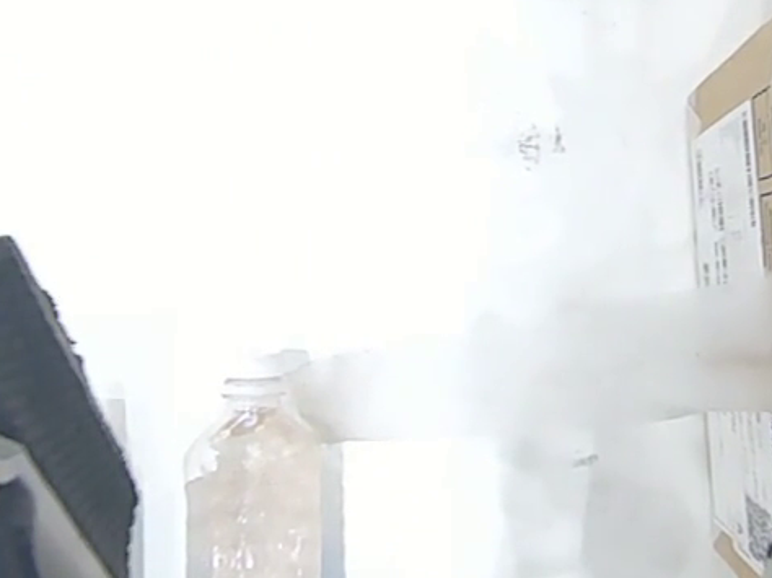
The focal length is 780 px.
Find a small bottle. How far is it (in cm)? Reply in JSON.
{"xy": [258, 472], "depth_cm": 38.7}
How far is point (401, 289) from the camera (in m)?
0.414
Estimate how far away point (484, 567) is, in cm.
40.8
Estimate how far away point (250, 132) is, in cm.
42.0
